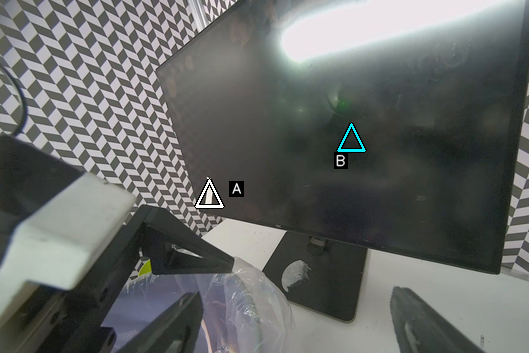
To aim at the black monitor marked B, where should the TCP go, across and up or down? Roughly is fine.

9 centimeters to the right and 2 centimeters up

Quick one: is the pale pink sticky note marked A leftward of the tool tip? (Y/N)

Y

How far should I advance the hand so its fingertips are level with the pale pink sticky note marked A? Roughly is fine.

37 centimeters

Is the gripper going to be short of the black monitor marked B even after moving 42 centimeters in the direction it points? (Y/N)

N

